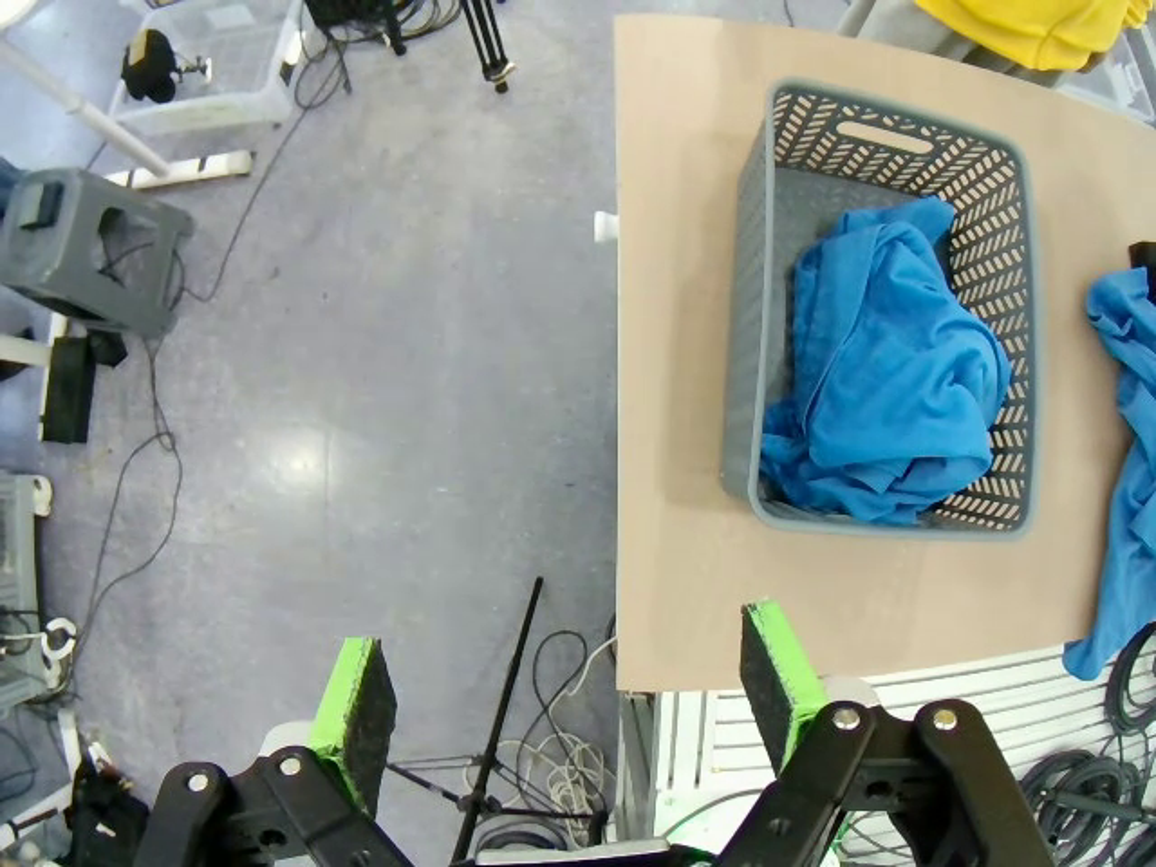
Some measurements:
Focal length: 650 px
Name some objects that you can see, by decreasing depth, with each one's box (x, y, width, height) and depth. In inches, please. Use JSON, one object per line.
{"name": "clear plastic bin", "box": [110, 0, 206, 135], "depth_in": 54.9}
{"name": "black tripod", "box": [461, 0, 54, 94], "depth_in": 50.7}
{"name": "gray plastic stool", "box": [0, 168, 193, 170], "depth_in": 38.7}
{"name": "black tripod", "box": [387, 576, 222, 287], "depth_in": 38.5}
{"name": "blue cloth", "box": [1064, 269, 92, 410], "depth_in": 18.9}
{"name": "gray plastic basket", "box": [721, 81, 318, 457], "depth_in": 18.5}
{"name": "blue cloth", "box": [760, 199, 250, 327], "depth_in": 14.9}

